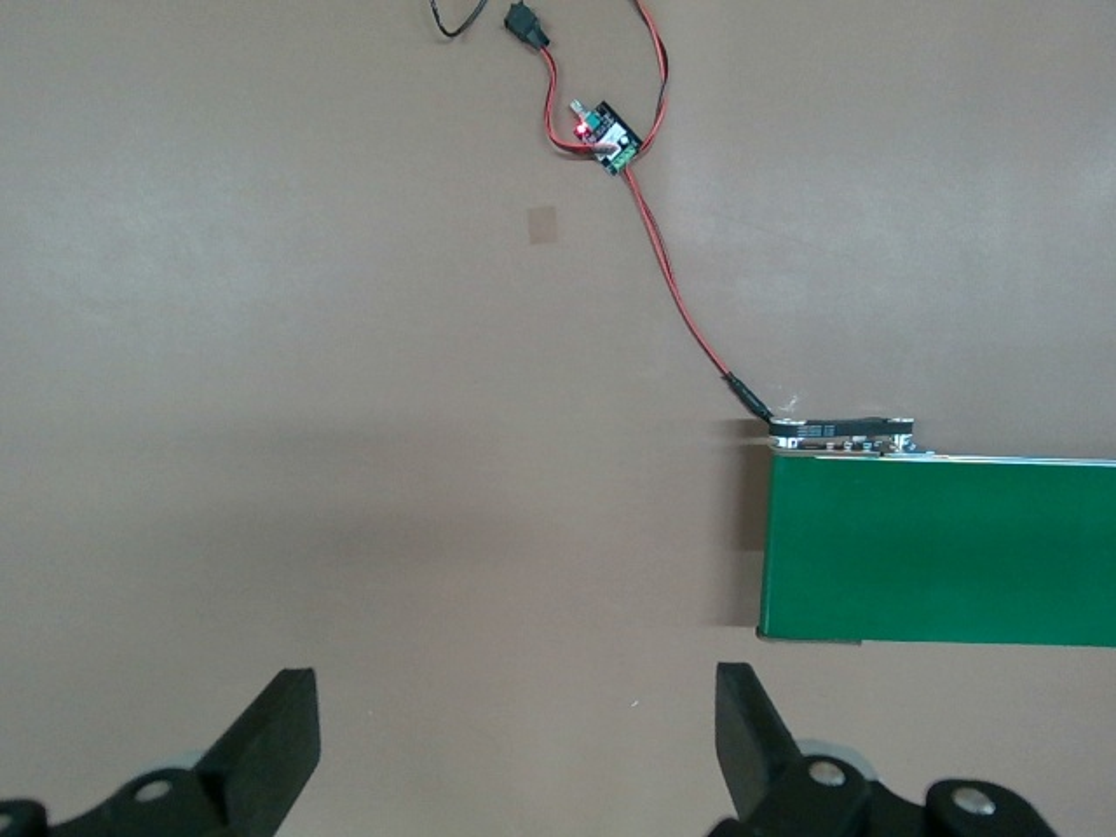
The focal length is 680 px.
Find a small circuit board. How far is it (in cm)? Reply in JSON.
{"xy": [602, 126], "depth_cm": 54.5}
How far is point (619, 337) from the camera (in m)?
0.577
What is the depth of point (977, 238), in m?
0.555
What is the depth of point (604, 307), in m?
0.573
